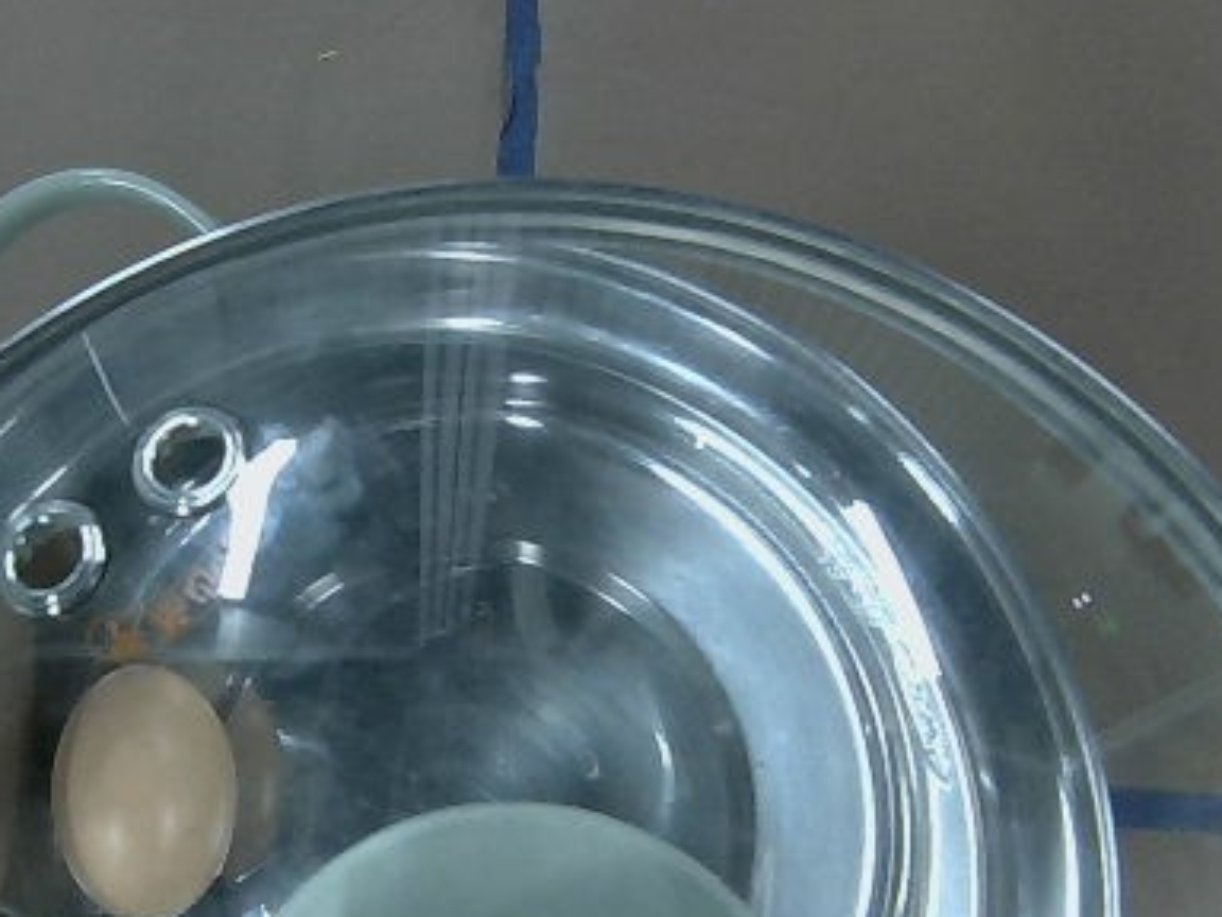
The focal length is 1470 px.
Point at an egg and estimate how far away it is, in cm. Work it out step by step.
Location: (144, 788)
Edge pixels: (52, 794), (233, 794)
Size in the image = 233 − 52 = 181 px
Physical size ≈ 3.7 cm
Distance = focal length × physical size ÷ size in the image = 1470 × 3.7 ÷ 181 = 30.0 cm
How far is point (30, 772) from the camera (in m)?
0.273
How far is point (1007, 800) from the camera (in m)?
0.261
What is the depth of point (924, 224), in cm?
37.9
